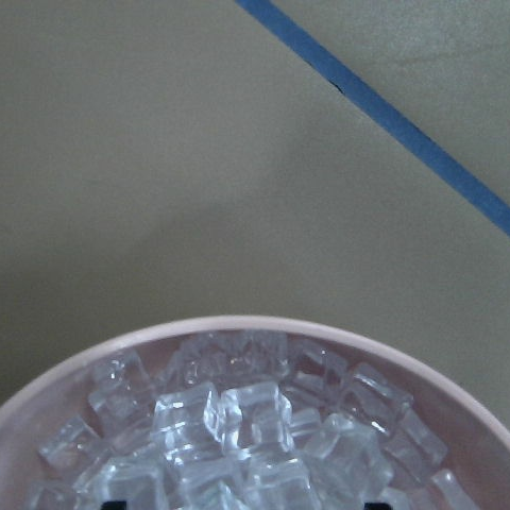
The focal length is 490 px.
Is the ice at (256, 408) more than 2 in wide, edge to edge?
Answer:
no
